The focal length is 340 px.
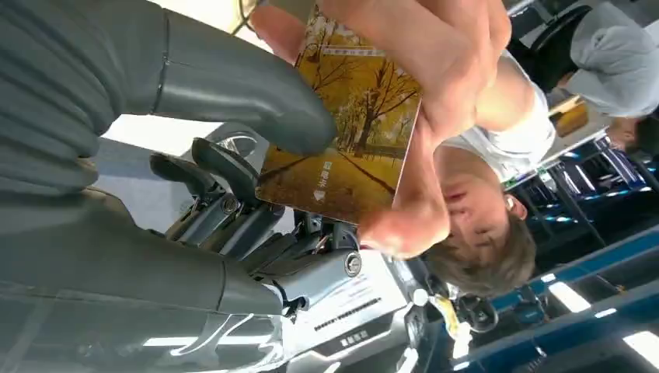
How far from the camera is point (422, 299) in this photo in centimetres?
176.3

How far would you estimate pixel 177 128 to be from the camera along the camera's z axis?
0.56 m

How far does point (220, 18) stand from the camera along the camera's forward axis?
41.3cm
